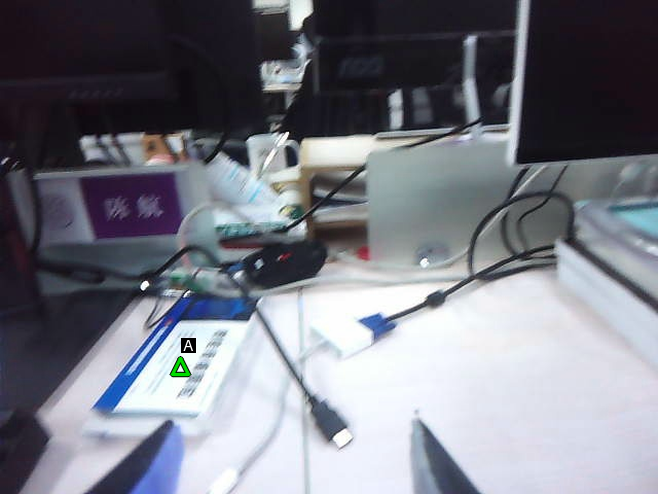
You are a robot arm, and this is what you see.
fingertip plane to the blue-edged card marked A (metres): 0.246
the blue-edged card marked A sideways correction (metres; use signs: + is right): -0.132
